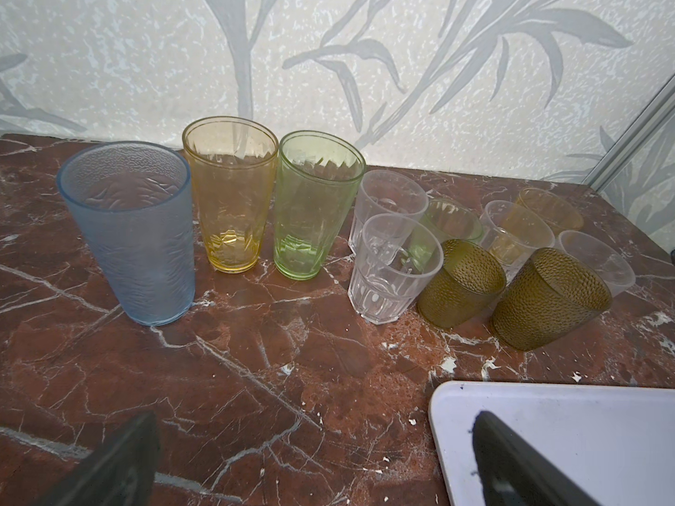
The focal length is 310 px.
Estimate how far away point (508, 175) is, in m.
0.708
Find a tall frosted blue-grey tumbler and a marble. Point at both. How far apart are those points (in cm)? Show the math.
Tall frosted blue-grey tumbler: pixel (124, 182), depth ≈ 25.9 cm
Marble: pixel (287, 392), depth ≈ 28.2 cm
Offset in the image plane ≈ 21.8 cm
Depth offset = 28.2 − 25.9 = 2.3 cm
Straight-line distance = √(offset in the image plane² + depth offset²) = √(21.8² + 2.3²) = 21.9 cm
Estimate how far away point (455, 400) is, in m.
0.305
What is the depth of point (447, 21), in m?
0.484
